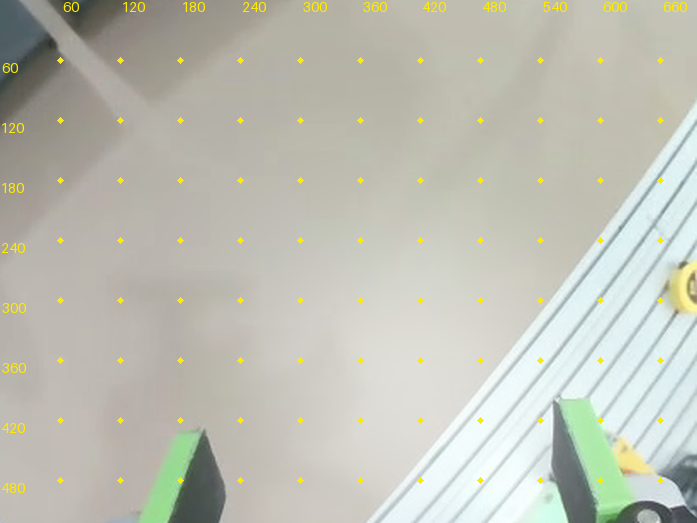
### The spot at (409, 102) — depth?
437 mm

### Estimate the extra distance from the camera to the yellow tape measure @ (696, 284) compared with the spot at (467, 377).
183 mm

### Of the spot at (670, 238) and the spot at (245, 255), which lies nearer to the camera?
The spot at (245, 255)

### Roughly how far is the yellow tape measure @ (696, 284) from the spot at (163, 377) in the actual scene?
563 mm

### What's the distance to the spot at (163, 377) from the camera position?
397 mm

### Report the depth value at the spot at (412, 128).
436 mm

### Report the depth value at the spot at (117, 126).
397 mm

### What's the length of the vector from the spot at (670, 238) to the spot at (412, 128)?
383 mm

